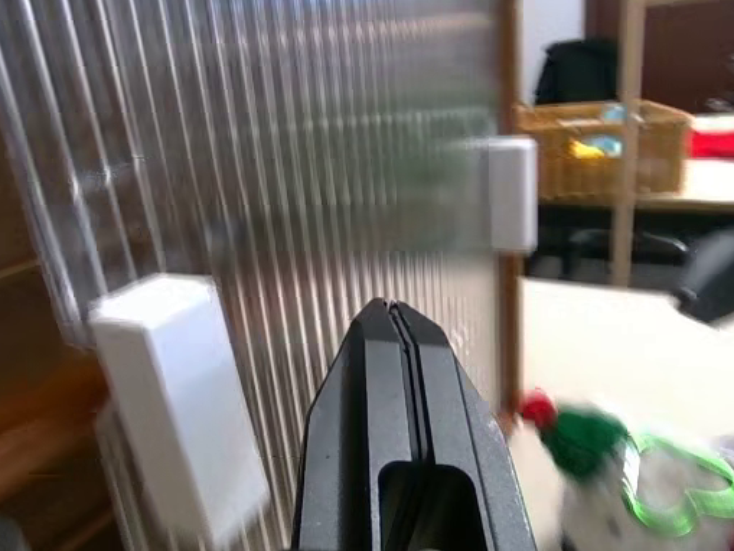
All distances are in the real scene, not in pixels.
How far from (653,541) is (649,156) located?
31.65 inches

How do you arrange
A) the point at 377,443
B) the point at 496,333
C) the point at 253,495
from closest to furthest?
the point at 377,443 < the point at 253,495 < the point at 496,333

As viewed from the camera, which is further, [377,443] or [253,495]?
[253,495]

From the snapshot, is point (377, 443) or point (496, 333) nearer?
point (377, 443)

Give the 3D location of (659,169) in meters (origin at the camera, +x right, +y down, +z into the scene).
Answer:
(0.444, -0.161, 0.868)

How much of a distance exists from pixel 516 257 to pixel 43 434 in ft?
0.909

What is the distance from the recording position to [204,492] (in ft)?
0.337

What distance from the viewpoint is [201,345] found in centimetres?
10.1

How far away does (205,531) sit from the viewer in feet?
0.344

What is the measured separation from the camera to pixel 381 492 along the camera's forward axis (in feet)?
0.221

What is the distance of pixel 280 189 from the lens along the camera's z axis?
0.504ft

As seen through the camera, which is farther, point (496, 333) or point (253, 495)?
point (496, 333)

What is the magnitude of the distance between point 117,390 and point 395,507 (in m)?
0.058

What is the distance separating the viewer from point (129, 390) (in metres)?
0.098

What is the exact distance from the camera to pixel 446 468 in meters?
0.067

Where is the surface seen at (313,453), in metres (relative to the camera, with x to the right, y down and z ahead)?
(-0.006, 0.021, 0.068)

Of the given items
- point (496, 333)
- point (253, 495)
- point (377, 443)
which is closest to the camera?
point (377, 443)

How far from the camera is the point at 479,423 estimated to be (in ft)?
0.243

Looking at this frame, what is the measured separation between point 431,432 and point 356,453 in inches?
0.39

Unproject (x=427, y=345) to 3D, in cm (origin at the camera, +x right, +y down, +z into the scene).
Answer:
(0.9, 1.1, 8.6)

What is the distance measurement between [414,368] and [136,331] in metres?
0.046

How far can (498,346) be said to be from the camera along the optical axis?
13.07 inches
